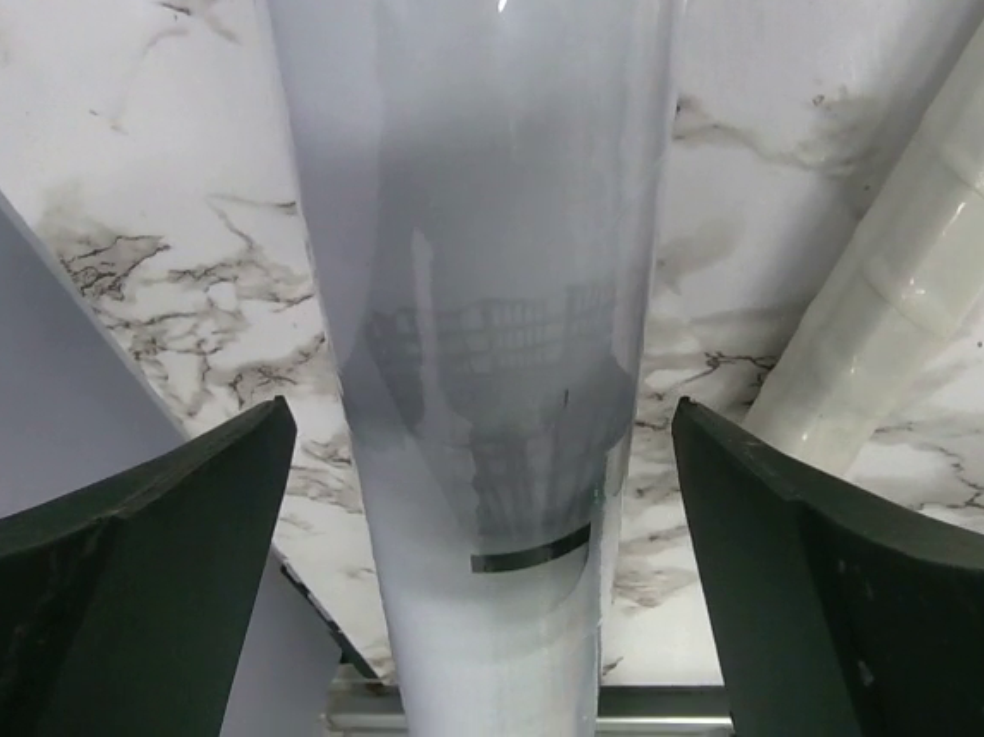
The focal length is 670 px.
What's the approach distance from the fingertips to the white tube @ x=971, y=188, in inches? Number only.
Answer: 0.5
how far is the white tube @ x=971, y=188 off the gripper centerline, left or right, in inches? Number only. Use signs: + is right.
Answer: +3.4
